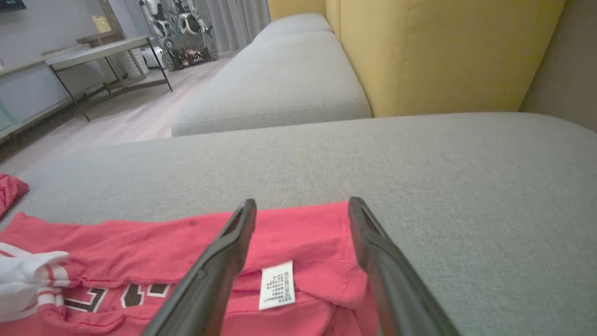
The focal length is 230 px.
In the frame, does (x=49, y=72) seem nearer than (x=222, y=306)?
No

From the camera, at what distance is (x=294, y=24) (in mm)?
1695

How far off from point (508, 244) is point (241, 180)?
28.1 centimetres

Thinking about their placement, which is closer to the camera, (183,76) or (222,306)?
(222,306)

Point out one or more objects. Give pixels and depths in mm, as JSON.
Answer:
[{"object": "label", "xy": [277, 284], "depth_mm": 164}, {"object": "metal-legged table", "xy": [93, 51], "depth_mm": 1625}]

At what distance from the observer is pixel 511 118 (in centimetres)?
35.7

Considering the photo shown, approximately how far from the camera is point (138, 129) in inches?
59.89

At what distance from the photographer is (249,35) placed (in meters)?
3.227

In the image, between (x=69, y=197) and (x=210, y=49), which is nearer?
(x=69, y=197)

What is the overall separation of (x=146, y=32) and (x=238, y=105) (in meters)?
3.791

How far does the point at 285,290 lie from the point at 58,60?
2543 millimetres

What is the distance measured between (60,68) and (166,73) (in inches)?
50.97

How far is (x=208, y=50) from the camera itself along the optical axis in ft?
9.525

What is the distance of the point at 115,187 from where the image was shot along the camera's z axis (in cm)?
33.5

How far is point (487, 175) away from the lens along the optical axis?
0.252 meters

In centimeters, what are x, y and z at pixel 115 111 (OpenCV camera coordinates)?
(-156.5, -64.6, 191.6)

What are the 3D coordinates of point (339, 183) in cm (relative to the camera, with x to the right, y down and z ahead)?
(4.7, -0.4, 26.8)

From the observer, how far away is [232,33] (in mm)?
3210
